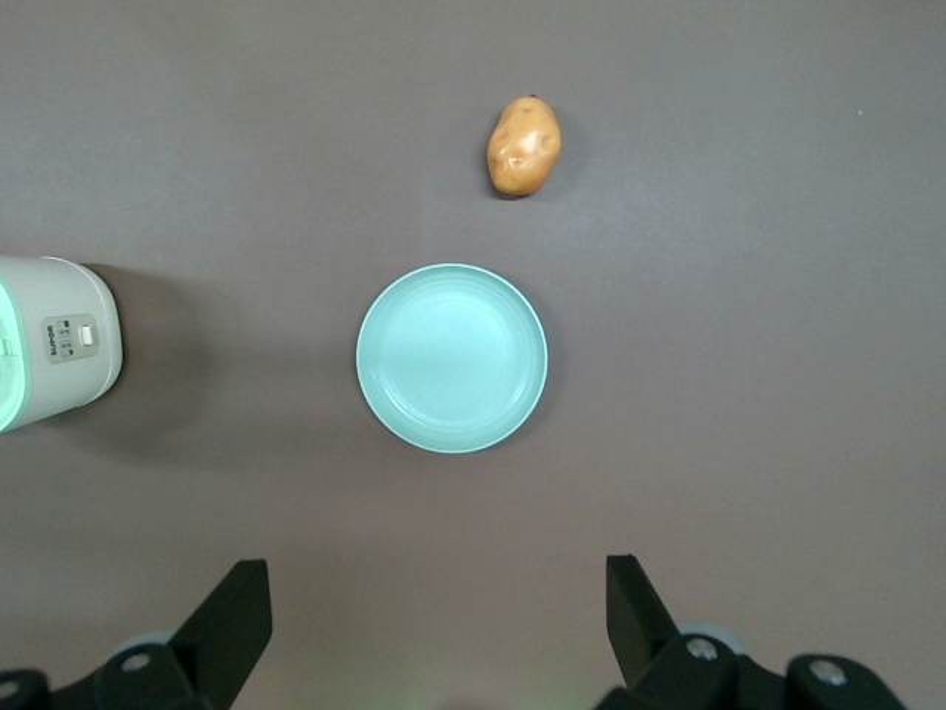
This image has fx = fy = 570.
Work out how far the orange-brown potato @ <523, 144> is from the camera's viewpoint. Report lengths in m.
0.530 metres
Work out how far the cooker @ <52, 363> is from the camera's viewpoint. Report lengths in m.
0.511 metres
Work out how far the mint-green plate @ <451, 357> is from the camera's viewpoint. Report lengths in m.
0.603 metres
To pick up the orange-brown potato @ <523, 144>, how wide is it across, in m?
0.066 metres
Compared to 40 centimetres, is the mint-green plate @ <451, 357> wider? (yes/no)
no
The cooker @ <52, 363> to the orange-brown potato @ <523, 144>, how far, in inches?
18.7 inches
